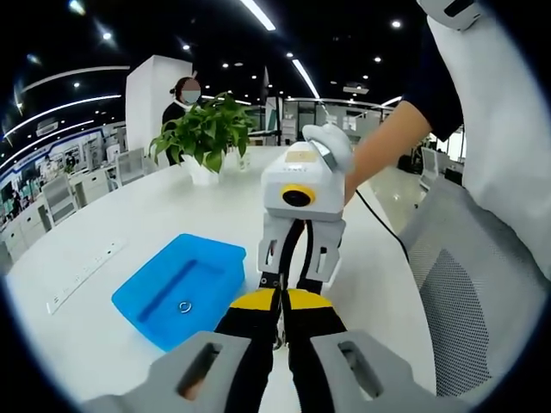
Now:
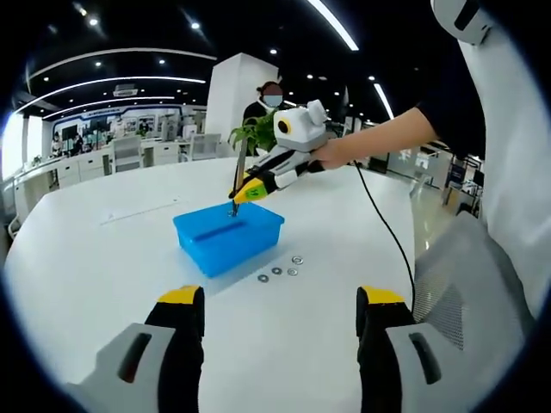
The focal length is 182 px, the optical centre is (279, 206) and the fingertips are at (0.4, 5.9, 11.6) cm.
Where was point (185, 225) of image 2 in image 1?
[128, 300]
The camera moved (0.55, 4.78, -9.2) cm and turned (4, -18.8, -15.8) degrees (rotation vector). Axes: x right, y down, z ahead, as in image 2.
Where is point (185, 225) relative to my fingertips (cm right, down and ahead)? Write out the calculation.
Match in image 1: (128, 300)
Lens distortion: too large to triangulate
Depth ≈ 29.4 cm
Right of the camera ≈ -16.7 cm
Down from the camera ≈ 3.4 cm
From the fingertips = (right, down, depth) − fingertips = (-16.7, 3.4, 29.4) − (0.4, 5.9, 11.6) = (-17.1, -2.5, 17.8) cm
Is that point where the fingertips would close? no
